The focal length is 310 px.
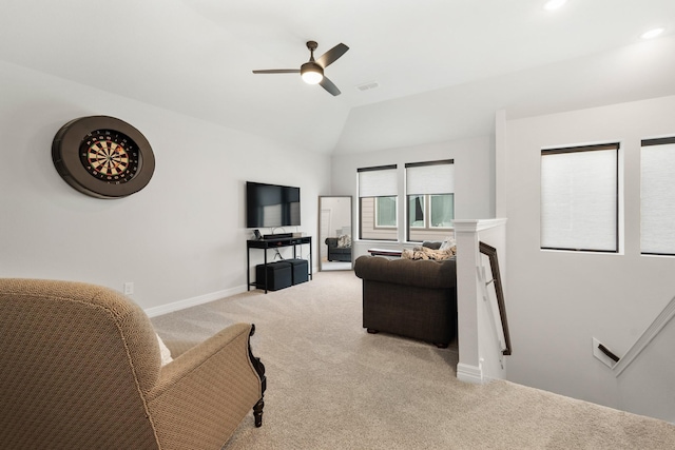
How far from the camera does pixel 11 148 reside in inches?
107

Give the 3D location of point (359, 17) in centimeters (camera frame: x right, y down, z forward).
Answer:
(22, -208, 305)

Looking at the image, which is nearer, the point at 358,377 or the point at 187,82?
the point at 358,377

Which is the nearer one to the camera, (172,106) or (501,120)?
(172,106)

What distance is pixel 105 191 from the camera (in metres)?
3.17

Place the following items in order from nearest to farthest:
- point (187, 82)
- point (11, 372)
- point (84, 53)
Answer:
point (11, 372) < point (84, 53) < point (187, 82)

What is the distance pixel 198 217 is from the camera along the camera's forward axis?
4262 mm

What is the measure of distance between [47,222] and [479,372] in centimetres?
402

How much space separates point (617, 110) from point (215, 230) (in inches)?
228

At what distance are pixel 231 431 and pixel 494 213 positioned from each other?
531 centimetres

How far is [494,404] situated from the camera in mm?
1913

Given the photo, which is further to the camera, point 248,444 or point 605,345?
point 605,345

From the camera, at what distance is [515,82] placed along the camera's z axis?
4.26 meters

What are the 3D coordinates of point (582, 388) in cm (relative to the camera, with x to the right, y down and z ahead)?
(333, 222, 415)

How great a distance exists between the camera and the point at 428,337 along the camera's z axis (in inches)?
110

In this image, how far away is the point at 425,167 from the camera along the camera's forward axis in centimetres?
611

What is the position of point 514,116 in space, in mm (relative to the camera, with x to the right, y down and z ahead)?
(2689, -1654, 4652)

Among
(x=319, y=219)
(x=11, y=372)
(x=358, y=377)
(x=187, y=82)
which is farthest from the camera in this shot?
(x=319, y=219)

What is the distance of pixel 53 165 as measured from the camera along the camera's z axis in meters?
2.96

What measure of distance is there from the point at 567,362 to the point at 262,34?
5.76 m

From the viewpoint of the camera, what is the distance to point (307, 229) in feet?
20.9

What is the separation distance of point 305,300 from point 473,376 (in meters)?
2.57

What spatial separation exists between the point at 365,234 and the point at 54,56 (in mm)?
5448
